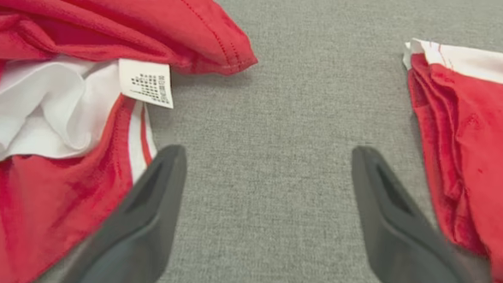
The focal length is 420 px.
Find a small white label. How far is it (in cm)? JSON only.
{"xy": [143, 76], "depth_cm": 21.4}
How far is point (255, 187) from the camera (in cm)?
19.4
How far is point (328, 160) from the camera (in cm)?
20.8
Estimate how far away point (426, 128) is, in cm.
22.1
